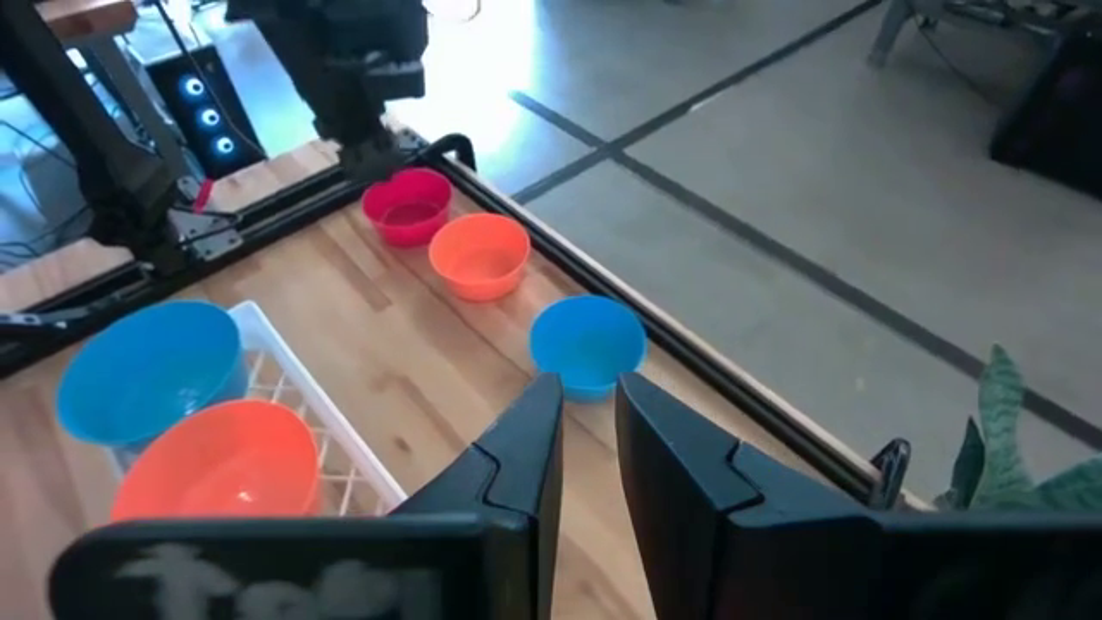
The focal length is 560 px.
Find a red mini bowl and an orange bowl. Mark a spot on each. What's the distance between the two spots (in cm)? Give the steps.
Red mini bowl: pixel (407, 200), depth ≈ 78.2 cm
Orange bowl: pixel (231, 464), depth ≈ 37.7 cm
Gap in the image plane ≈ 25.5 cm
Depth gap = 78.2 − 37.7 = 40.5 cm
Straight-line distance = √(gap in the image plane² + depth gap²) = √(25.5² + 40.5²) = 47.9 cm
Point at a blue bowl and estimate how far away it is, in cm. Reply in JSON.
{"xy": [159, 367], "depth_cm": 43.0}
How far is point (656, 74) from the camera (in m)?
2.764
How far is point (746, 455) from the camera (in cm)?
7.2
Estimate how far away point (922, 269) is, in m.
1.820
